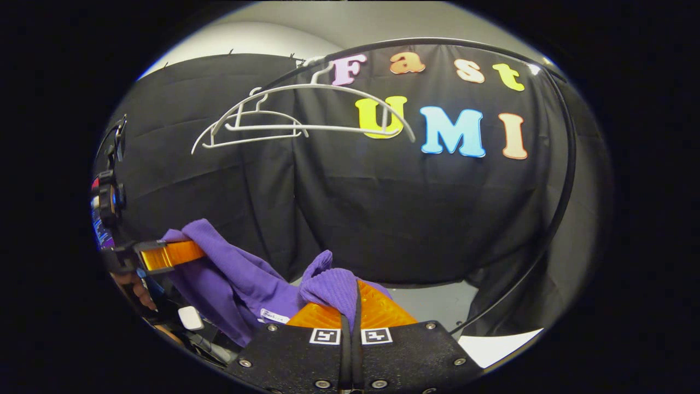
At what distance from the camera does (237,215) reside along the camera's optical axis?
114.4 cm

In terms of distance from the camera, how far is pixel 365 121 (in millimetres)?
1019

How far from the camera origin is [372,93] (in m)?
0.918

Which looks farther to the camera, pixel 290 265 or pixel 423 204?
pixel 290 265

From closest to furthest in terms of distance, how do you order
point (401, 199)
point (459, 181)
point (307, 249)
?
point (459, 181)
point (401, 199)
point (307, 249)

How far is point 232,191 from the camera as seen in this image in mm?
1087

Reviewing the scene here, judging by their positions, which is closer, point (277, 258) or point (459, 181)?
point (459, 181)

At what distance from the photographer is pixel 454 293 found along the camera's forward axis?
39.34 inches

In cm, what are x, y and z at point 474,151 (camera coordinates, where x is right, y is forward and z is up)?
(67.6, 75.1, 30.8)

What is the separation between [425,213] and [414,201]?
10.5 cm

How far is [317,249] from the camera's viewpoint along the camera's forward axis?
1.355 metres

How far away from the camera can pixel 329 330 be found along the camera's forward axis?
0.066 metres

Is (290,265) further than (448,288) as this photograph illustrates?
Yes

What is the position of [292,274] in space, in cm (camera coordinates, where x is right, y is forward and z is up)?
(-56.6, 149.2, -80.1)

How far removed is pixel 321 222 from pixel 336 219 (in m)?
0.130

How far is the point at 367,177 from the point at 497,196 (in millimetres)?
842

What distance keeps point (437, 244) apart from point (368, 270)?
1.918 ft

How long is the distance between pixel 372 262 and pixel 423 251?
0.393m

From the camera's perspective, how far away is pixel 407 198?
3.334 ft

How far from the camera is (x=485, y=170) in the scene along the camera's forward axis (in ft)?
2.513

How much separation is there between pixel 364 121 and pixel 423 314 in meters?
1.515

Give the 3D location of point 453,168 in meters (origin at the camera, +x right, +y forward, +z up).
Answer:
(0.568, 0.848, 0.204)

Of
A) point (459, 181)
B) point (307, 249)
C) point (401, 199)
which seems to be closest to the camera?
point (459, 181)
